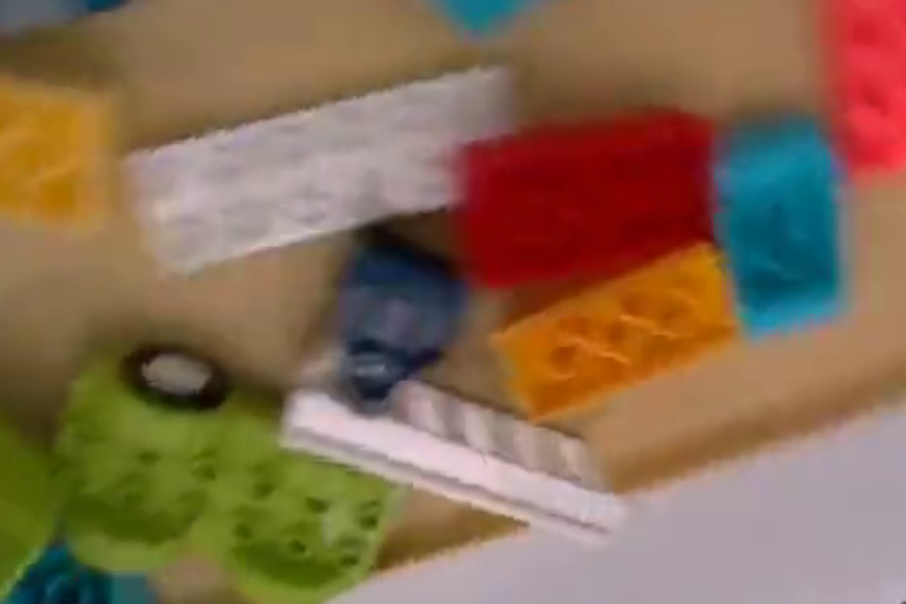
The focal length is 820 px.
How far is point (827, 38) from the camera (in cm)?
21.8
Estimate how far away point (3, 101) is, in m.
0.18
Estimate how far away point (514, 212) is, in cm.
19.8
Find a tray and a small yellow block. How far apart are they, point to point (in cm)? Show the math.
Tray: at (278, 7), depth: about 20.3 cm
Small yellow block: at (644, 324), depth: about 22.8 cm
Gap in the image plane: about 12.4 cm
Depth gap = 22.8 - 20.3 = 2.5 cm
Total distance = sqrt(gap in the image plane^2 + depth gap^2) = sqrt(12.4^2 + 2.5^2) = 12.6 cm
